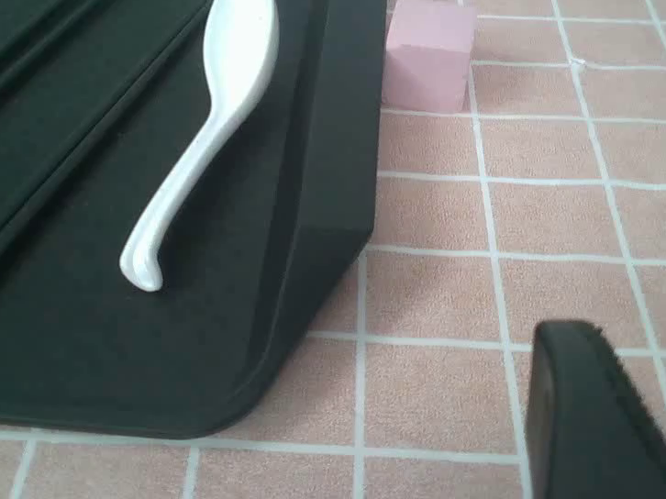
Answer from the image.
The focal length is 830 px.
Measured from the camera, the pink cube is 14 inches away.
The estimated depth of the outer spoon from the camera is 14 inches.
